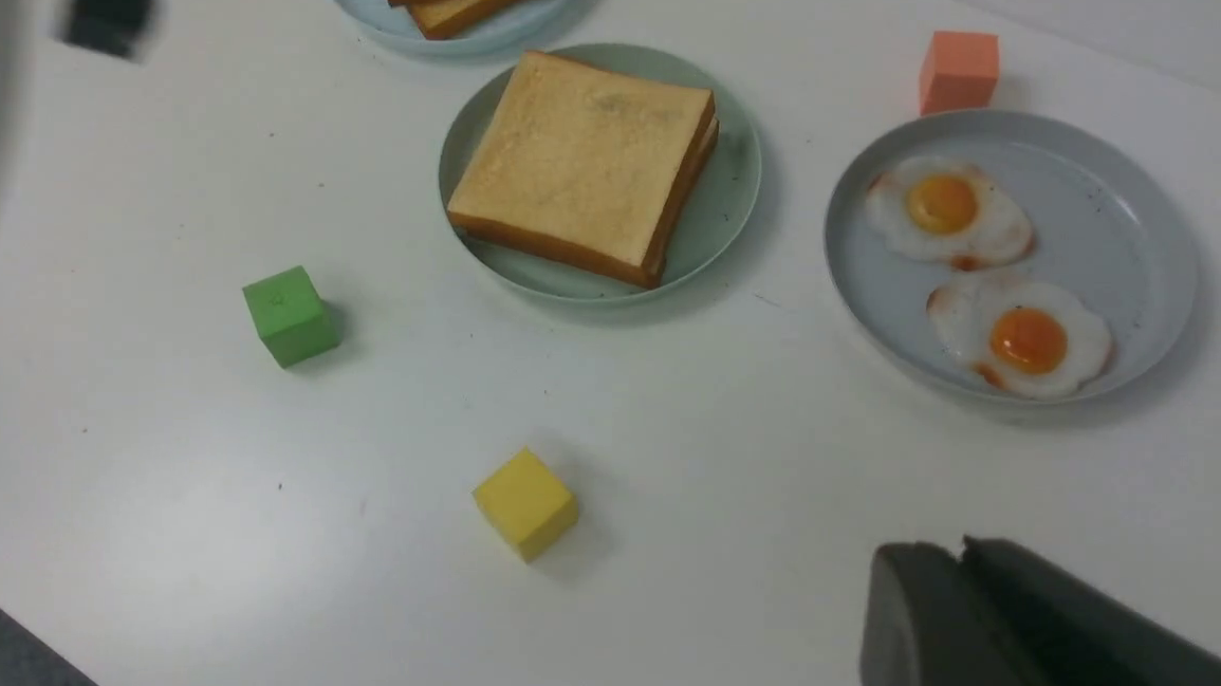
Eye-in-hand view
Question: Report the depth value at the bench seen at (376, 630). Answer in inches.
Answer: 18.9

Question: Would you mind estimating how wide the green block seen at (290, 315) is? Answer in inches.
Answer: 1.5

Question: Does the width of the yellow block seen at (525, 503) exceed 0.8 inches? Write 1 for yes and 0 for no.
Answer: 1

